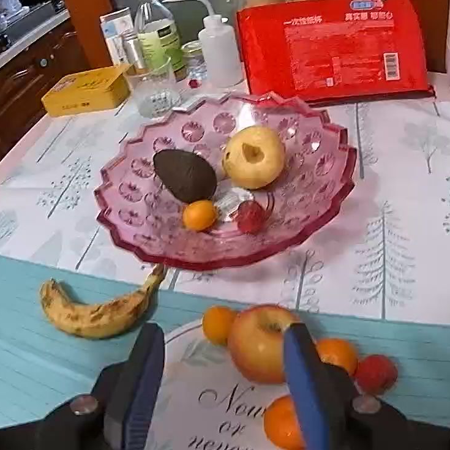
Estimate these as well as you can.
Q: Which image direction, left or right, takes a centred tool away from the red berry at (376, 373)?
[A] left [B] right
A: [A]
Q: If an editor dragged the two together until they overlapped, respecting occlusion by depth, which of the red berry or the yellow apple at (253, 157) would stay fully visible?
[A] the yellow apple [B] the red berry
A: [B]
Q: If this photo were rotated 180 degrees, would the red berry end up left of centre?
[A] yes [B] no
A: [A]
Q: If two balls were rolled at equal speed straight from the camera, one to the red berry and one to the yellow apple, which object would be hit later, the yellow apple or the red berry?
[A] the red berry [B] the yellow apple
A: [B]
